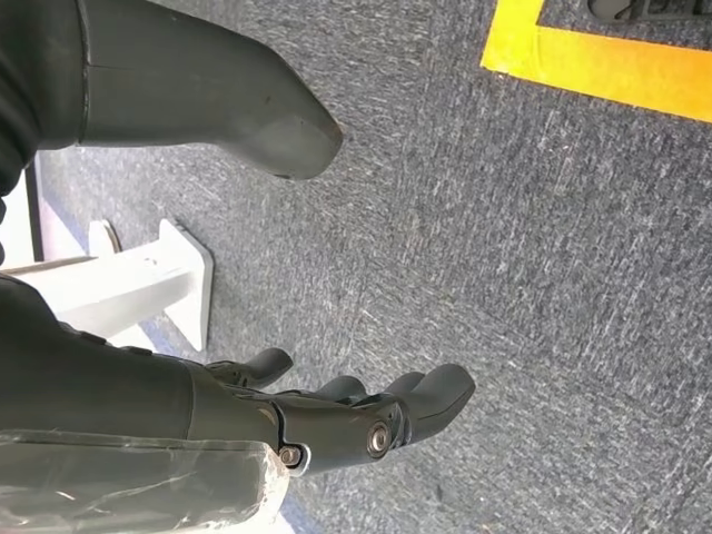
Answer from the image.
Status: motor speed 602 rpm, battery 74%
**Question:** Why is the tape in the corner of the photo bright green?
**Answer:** The tape isn't green; it is yellow-orange.

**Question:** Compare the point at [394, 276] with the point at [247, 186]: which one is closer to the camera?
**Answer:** point at [394, 276]

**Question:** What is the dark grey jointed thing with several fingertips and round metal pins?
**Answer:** It is a robotic hand.

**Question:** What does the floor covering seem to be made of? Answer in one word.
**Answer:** Carpet

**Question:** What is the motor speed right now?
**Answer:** 602 rpm

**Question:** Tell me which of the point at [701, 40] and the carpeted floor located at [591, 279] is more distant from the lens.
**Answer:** carpeted floor located at [591, 279]

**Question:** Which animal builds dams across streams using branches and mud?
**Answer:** The beaver

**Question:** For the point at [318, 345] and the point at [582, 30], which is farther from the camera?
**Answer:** point at [318, 345]

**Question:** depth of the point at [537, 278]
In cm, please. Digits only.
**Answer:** 69

